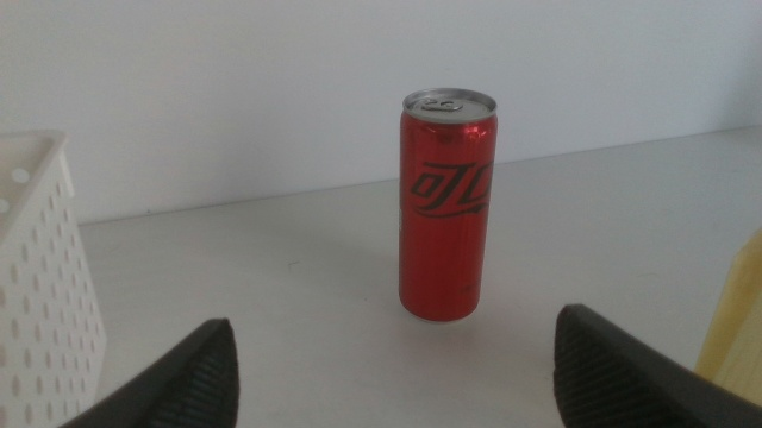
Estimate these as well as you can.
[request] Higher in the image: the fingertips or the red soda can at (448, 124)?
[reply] The red soda can at (448, 124)
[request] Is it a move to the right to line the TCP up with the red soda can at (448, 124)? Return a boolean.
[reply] True
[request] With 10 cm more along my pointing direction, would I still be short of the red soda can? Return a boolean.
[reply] True
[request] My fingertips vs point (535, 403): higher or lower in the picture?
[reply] Higher
